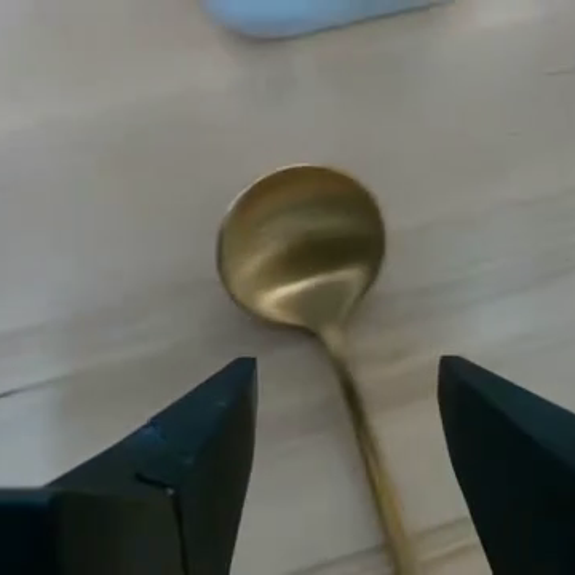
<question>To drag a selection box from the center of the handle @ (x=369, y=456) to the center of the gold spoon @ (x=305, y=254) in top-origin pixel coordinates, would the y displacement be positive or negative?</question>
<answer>negative</answer>
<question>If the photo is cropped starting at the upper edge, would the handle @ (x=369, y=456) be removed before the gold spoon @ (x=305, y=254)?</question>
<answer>no</answer>
